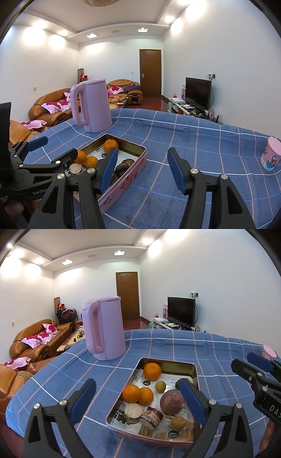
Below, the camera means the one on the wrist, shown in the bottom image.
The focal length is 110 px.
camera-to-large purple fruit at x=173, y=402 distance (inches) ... 6.4
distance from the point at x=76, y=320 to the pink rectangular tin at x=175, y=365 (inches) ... 163.9
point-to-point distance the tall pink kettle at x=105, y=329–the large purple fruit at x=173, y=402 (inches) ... 11.0
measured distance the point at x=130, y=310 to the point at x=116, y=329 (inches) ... 163.3
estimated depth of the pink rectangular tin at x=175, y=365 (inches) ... 10.5
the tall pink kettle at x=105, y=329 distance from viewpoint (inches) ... 12.9
